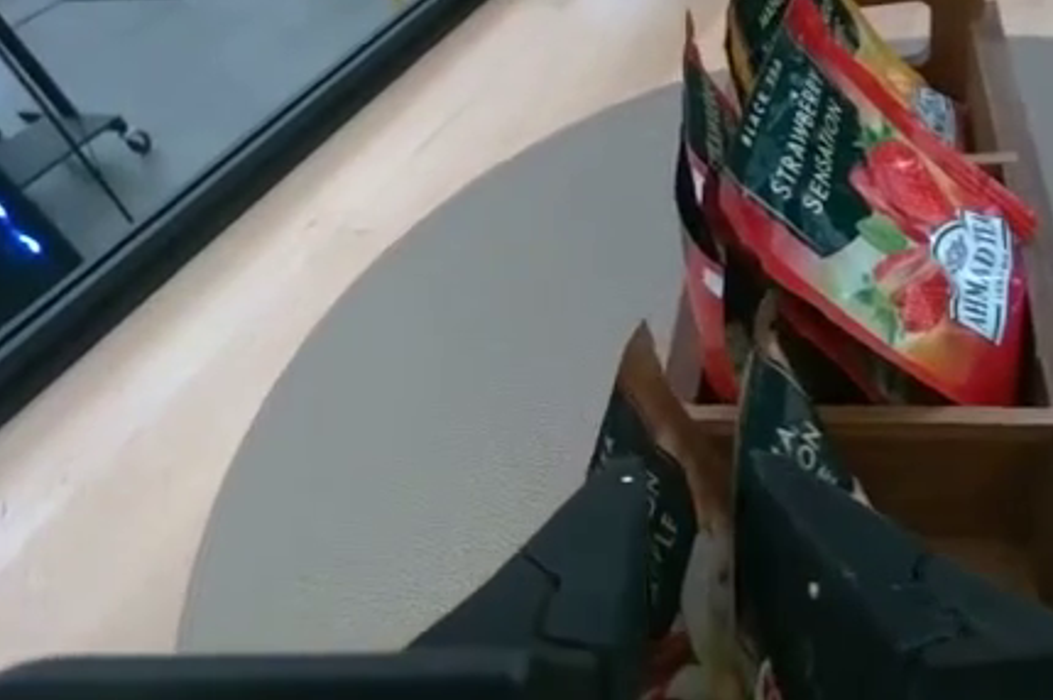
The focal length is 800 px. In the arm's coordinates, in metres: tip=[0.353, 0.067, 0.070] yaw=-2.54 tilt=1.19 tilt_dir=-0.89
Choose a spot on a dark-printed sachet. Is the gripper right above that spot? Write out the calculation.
Dark-printed sachet: pixel (767, 417)
Spot straight below the gripper: (707, 565)
Gap right in the picture: about 0.012 m
Gap up in the picture: about 0.005 m
Picture right, in the arm's axes = (cos(yaw), sin(yaw)) = (cos(-2.54), sin(-2.54)) = (-0.824, -0.566)
Picture up, in the arm's axes = (-sin(yaw), cos(yaw)) = (0.566, -0.824)
Move = gap right * picture right + gap up * picture up = 0.012 * (-0.824, -0.566) + 0.005 * (0.566, -0.824) = (-0.007, -0.011) m
New position = tip + move = (0.353, 0.067) + (-0.007, -0.011) = (0.346, 0.056) m
Distance to move = sqrt((-0.007)^2 + (-0.011)^2) = 0.013 m
Lined up (within 0.02 m)? 0.013 < 0.02, so yes
